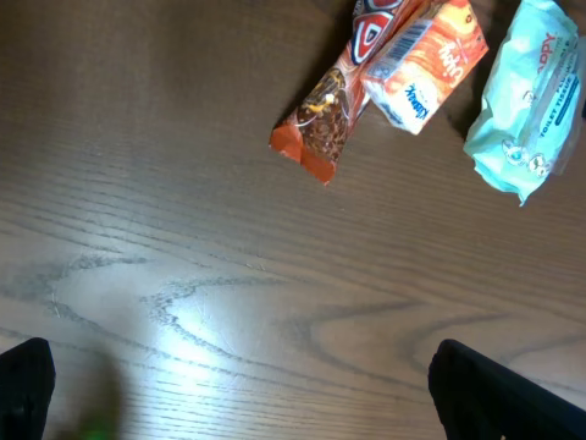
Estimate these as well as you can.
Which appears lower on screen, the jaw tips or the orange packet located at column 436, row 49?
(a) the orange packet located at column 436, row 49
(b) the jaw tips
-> b
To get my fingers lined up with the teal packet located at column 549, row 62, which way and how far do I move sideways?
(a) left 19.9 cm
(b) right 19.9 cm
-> b
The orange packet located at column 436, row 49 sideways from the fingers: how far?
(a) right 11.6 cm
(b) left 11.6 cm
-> a
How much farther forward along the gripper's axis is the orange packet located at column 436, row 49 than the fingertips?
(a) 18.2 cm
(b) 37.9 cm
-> a
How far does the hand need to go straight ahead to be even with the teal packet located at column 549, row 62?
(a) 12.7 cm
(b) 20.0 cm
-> b
